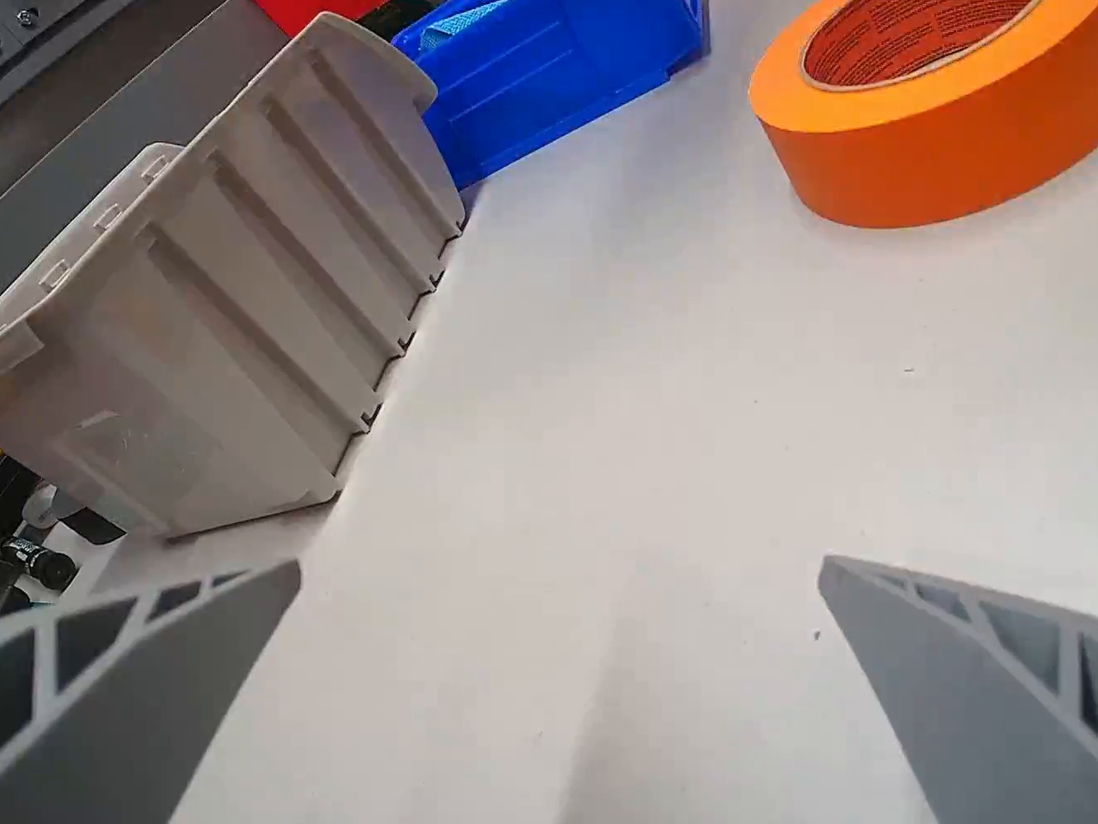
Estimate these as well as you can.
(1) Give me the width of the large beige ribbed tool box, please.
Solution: About 234mm.
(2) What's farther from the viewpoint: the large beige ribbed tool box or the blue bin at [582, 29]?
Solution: The blue bin.
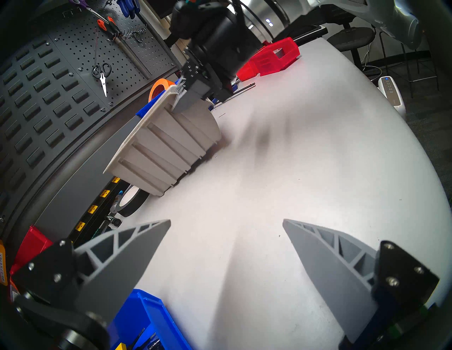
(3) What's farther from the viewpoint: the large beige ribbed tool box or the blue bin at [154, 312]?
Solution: The large beige ribbed tool box.
